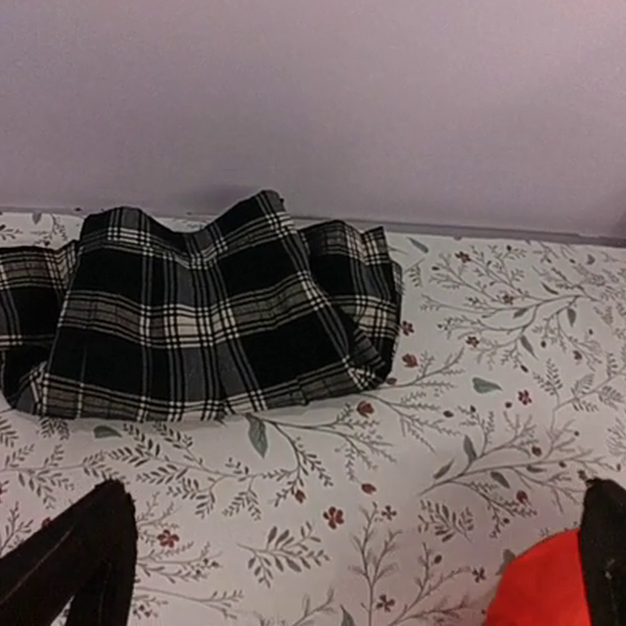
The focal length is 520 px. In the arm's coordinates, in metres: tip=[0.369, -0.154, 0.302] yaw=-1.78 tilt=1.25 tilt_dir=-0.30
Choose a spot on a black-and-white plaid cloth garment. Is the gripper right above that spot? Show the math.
Black-and-white plaid cloth garment: pixel (142, 322)
Where the gripper would land: (235, 620)
Gap right in the image: about -0.105 m
Gap up in the image: about 0.211 m
Image right, in the arm's axes = (cos(yaw), sin(yaw)) = (cos(-1.78), sin(-1.78)) = (-0.208, -0.978)
Image up, in the arm's axes = (-sin(yaw), cos(yaw)) = (0.978, -0.208)
Move = gap right * image right + gap up * image up = -0.105 * (-0.208, -0.978) + 0.211 * (0.978, -0.208) = (0.228, 0.059) m
New position = tip + move = (0.369, -0.154) + (0.228, 0.059) = (0.597, -0.095) m
Distance to move = sqrt(0.228^2 + 0.059^2) = 0.236 m
Lined up (within 0.02 m)? 0.236 >= 0.02, so no
